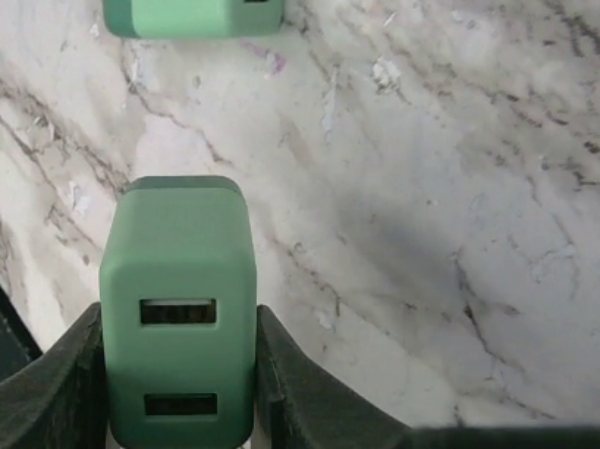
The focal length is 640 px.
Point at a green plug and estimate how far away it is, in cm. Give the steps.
Position in the image: (176, 260)
Endpoints: (102, 316), (256, 312)
Size in pixels = sqrt((256 - 102)^2 + (316 - 312)^2) = 154 px
Real size ≈ 2.6 cm
Distance from the camera = focal length * real size / size in pixels = 640 * 2.6 / 154 = 10.8 cm
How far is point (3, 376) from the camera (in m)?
0.34
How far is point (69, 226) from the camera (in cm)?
26.4
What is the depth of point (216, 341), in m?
0.11
